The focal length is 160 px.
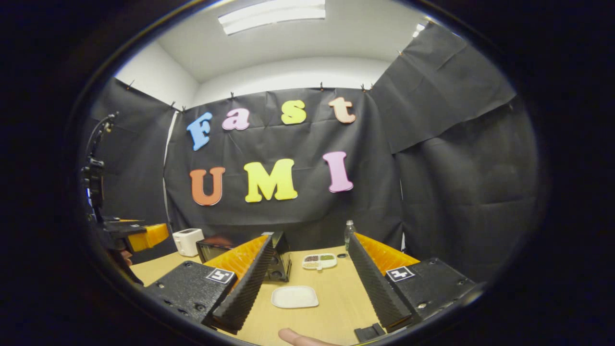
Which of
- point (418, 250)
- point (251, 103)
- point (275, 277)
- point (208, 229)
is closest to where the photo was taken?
point (275, 277)

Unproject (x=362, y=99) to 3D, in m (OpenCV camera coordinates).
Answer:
(0.475, -0.772, 1.130)

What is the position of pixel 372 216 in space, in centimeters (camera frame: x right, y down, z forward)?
(44.5, 31.4, 96.0)

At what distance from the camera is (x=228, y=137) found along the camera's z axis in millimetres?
1059

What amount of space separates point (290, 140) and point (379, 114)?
790 mm

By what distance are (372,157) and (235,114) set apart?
3.866 feet

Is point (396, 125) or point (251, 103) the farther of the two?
point (251, 103)

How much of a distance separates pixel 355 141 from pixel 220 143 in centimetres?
103.4

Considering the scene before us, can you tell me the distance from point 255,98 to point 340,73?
1014 mm

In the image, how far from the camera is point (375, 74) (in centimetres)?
133.6

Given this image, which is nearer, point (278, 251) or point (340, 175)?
point (278, 251)

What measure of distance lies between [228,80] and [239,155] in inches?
53.95

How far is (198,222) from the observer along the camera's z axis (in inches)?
35.06

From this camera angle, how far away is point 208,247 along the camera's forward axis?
0.457 meters

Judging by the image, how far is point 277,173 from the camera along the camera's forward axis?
1.038 m

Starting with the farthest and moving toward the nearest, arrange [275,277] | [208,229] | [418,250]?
[208,229] > [418,250] > [275,277]

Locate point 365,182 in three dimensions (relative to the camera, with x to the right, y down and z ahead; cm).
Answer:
(40.5, 4.7, 102.0)

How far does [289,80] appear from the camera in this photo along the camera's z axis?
131.5 cm

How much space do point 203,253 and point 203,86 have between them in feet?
7.369

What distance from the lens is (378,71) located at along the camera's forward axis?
1.355 meters

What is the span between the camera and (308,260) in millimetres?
622

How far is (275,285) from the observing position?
0.430m
